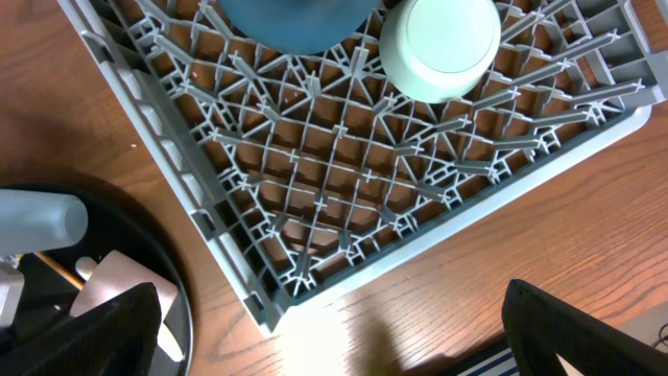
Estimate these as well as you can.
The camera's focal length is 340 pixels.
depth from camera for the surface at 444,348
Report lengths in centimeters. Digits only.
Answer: 42.9
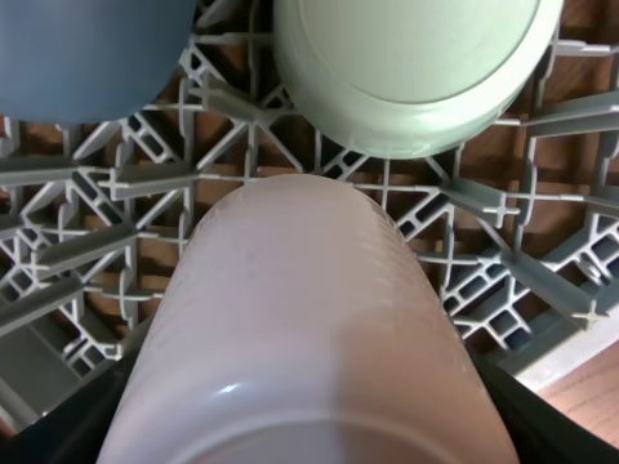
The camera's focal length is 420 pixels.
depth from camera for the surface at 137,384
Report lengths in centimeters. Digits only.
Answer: 7.0
